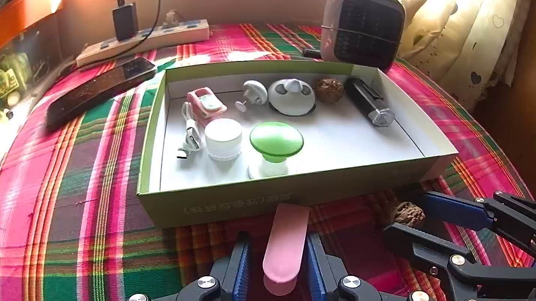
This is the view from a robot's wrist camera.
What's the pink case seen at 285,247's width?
0.7 inches.

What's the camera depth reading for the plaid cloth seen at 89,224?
4.7 inches.

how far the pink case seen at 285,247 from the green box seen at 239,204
1.4 inches.

